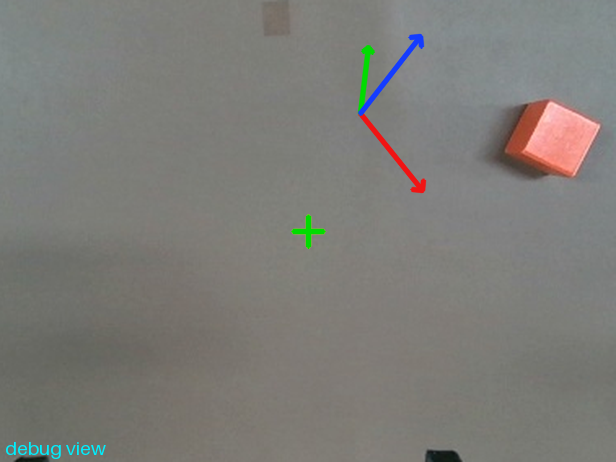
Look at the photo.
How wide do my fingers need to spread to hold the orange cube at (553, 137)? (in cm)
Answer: I'd put it at 6.3 centimetres.
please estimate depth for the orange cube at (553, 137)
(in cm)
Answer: Estimated at 51.8 centimetres.
